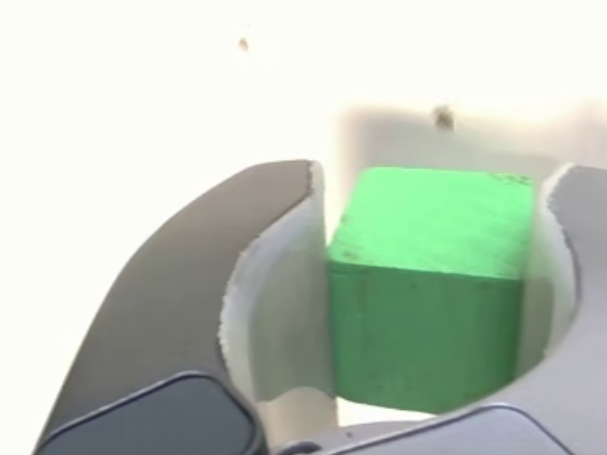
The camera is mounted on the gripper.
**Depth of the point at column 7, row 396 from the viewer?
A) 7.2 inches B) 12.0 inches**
B

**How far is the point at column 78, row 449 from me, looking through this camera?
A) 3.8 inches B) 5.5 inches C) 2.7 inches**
C

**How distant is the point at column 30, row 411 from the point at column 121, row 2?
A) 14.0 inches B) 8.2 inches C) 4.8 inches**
B

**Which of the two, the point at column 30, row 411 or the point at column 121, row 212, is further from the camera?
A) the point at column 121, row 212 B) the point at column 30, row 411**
B

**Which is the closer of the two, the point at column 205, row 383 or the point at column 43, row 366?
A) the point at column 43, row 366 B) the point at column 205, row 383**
B

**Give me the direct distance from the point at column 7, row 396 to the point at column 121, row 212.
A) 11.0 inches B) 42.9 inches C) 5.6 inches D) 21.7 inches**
C

